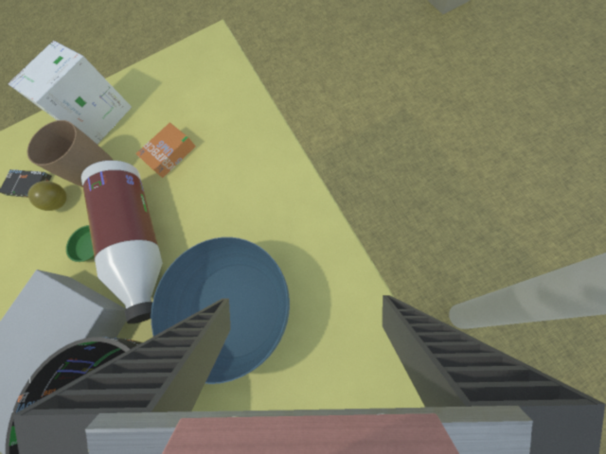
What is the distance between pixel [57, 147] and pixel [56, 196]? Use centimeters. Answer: 7.2
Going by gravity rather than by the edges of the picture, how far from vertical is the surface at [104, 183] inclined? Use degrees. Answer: 74
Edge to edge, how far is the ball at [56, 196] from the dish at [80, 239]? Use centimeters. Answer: 5.2
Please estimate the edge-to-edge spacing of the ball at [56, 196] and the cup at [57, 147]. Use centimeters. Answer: 1.3
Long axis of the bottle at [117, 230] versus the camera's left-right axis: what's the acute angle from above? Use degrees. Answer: 66
